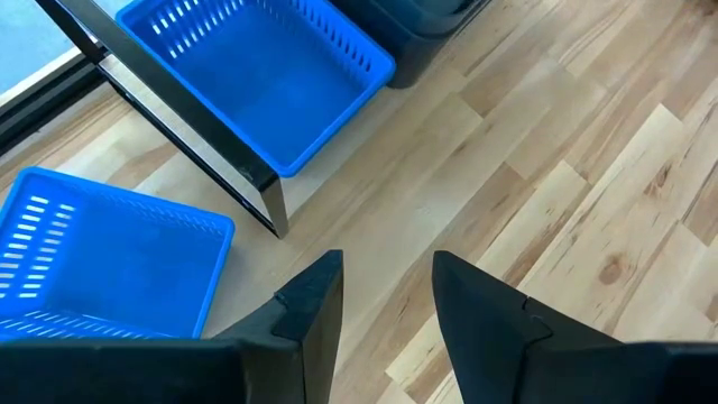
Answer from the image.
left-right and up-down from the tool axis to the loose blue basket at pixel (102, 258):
Left: 226 millimetres, down: 89 millimetres.
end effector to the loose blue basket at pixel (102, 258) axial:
169 millimetres.
